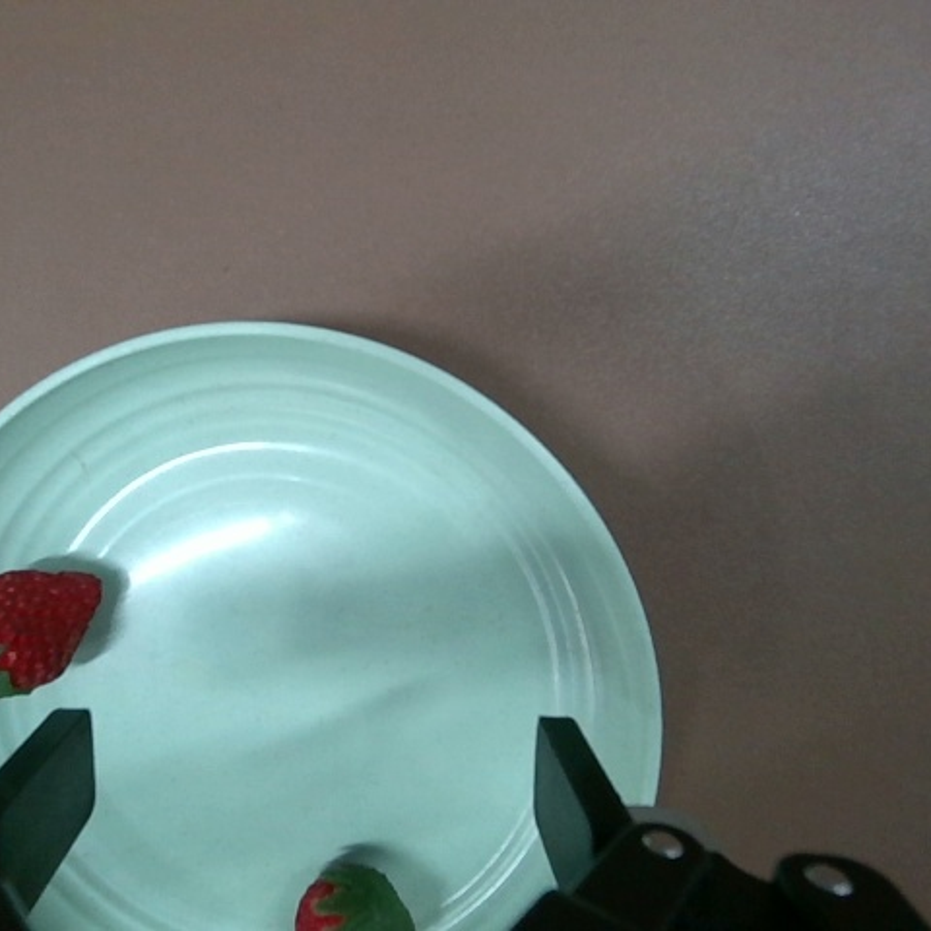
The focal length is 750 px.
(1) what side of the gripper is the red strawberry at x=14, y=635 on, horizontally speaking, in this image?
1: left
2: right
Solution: 1
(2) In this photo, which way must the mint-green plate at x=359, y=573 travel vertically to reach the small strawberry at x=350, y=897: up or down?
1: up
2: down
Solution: 2
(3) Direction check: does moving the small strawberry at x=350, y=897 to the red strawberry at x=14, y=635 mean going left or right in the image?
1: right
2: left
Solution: 2
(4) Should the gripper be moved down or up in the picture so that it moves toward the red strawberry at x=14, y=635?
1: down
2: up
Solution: 2
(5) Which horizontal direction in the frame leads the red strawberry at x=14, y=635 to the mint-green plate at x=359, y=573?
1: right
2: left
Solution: 1
